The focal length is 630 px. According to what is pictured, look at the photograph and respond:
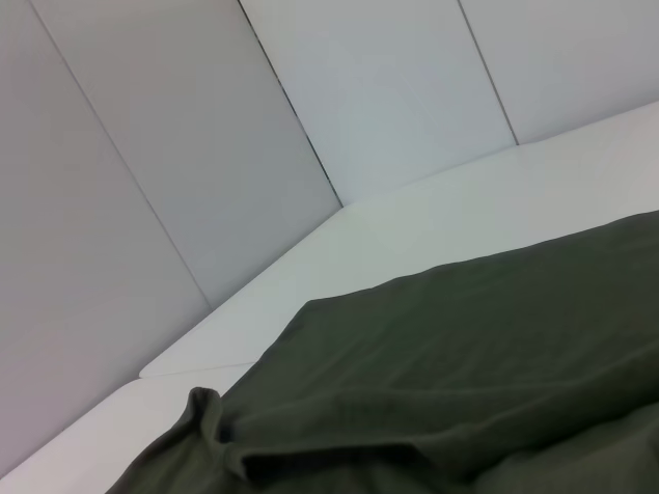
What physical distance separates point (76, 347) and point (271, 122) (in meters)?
0.586

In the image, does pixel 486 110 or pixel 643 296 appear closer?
pixel 643 296

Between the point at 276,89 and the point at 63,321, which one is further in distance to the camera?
the point at 276,89

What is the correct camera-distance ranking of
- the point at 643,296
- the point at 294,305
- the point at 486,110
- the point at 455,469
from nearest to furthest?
the point at 455,469, the point at 643,296, the point at 294,305, the point at 486,110

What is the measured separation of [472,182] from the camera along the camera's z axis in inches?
40.10

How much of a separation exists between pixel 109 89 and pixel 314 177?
464 millimetres

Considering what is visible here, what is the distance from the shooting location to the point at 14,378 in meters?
0.831

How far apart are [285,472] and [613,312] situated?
257 mm

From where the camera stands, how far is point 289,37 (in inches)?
48.42

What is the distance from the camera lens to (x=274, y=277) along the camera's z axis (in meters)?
1.088

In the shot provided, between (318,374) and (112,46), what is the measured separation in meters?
0.702

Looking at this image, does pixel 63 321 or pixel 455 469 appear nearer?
pixel 455 469

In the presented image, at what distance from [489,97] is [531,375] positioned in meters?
0.747

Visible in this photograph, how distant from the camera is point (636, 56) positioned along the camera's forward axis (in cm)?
91.9

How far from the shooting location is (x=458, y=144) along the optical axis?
1.144 metres

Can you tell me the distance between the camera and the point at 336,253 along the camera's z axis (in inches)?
40.38

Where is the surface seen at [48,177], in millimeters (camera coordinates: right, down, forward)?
(-402, -99, 912)

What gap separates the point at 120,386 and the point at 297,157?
1.932 ft

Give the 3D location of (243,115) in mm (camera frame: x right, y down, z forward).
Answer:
(-165, -252, 1210)

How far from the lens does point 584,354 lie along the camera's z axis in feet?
1.348

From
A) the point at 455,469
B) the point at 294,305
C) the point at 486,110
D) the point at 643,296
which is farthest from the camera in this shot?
the point at 486,110

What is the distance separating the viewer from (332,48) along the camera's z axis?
118.9 cm

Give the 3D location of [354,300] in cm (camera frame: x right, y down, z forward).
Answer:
(3.0, 6.4, 75.3)
